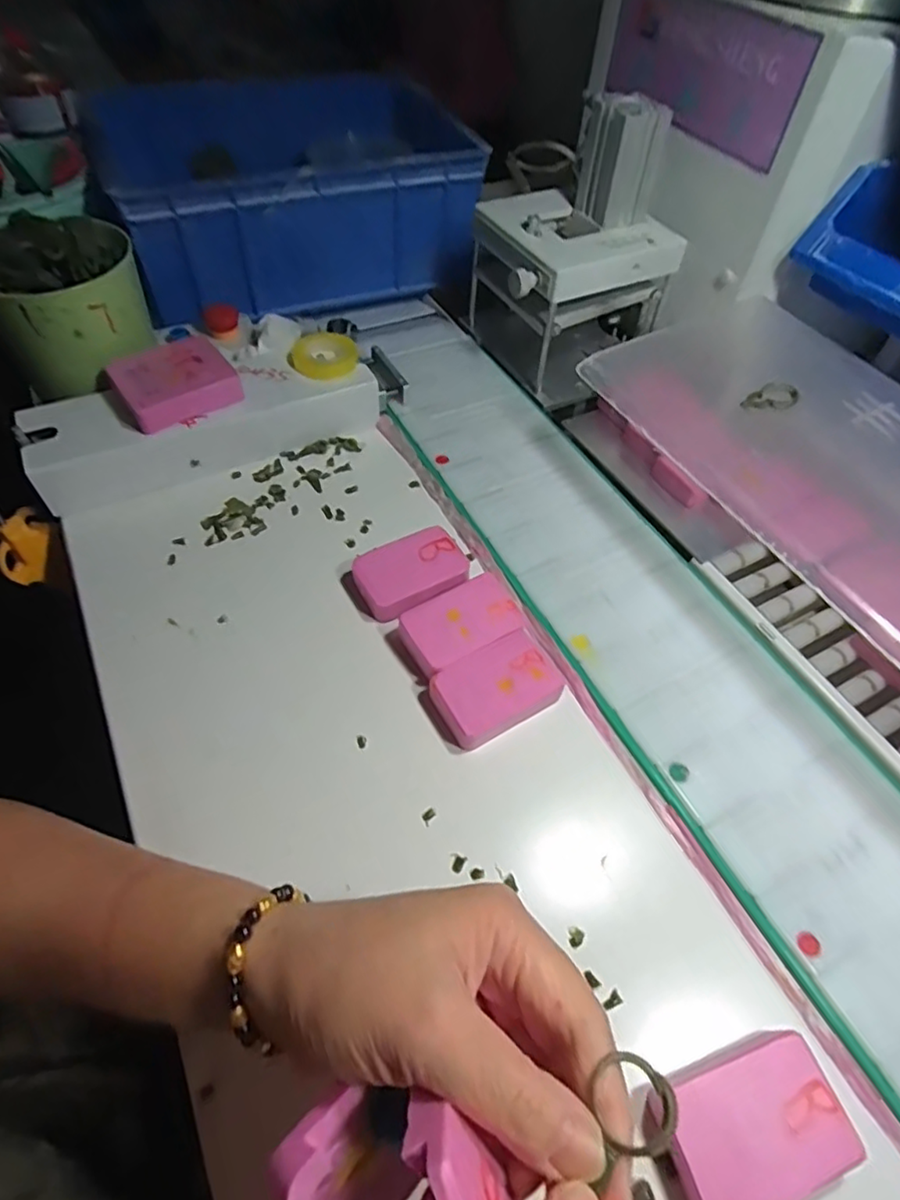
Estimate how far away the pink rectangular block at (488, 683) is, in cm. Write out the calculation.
Edges: (440, 719), (548, 657)
Actual size ≈ 7.4 cm
Size in pixels = sqrt((548 - 440)^2 + (719 - 657)^2) = 125 px
Focal length ≈ 620 px
Depth = focal length * actual size / size in pixels = 620 * 7.4 / 125 = 36.7 cm
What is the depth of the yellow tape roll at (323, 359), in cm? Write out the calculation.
Edges: (287, 356), (359, 356)
Actual size ≈ 5.8 cm
Size in pixels = 359 - 287 = 72 px
Depth = focal length * actual size / size in pixels = 620 * 5.8 / 72 = 49.9 cm
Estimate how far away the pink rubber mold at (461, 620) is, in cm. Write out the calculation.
Edges: (407, 651), (510, 595)
Actual size ≈ 7.4 cm
Size in pixels = sqrt((510 - 407)^2 + (651 - 595)^2) = 117 px
Depth = focal length * actual size / size in pixels = 620 * 7.4 / 117 = 39.2 cm
